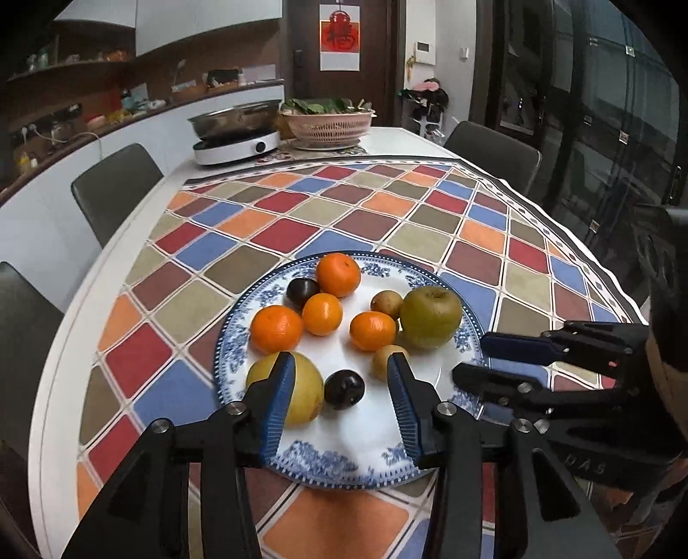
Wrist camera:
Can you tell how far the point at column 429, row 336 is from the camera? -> 7.1 in, roughly.
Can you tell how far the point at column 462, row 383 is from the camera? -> 5.1 in, roughly.
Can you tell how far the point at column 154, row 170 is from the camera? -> 25.6 in, roughly.
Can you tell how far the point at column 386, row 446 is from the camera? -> 5.7 in, roughly.
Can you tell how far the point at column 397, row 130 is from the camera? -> 36.0 in, roughly.
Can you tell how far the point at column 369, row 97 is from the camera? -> 71.4 in, roughly.
